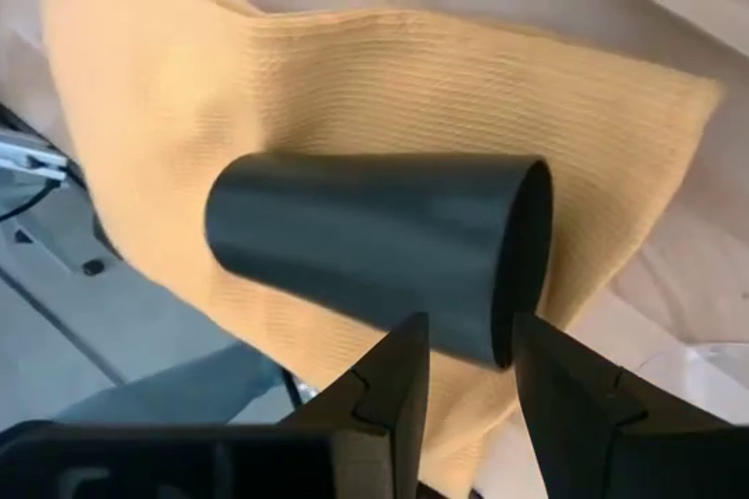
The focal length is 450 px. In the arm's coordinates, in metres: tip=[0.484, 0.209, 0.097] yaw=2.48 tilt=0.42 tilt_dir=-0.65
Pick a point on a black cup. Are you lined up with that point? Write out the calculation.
Black cup: pixel (376, 250)
Where the gripper would land: (507, 288)
Gap right in the picture ≈ -0.044 m
Gap up in the picture ≈ 0.005 m
Picture right, in the arm's axes = (cos(yaw), sin(yaw)) = (cos(2.48), sin(2.48)) = (-0.789, 0.614)
Picture up, in the arm's axes = (-sin(yaw), cos(yaw)) = (-0.614, -0.789)
Move = gap right × picture right + gap up × picture up = -0.044 × (-0.789, 0.614) + 0.005 × (-0.614, -0.789) = (0.032, -0.031) m
Goal = tip + move = (0.484, 0.209) + (0.032, -0.031) = (0.516, 0.178) m
Length of the move = √(0.032² + (-0.031)²) = 0.045 m
Lined up (within 0.02 m)? 0.045 ≥ 0.02, so no
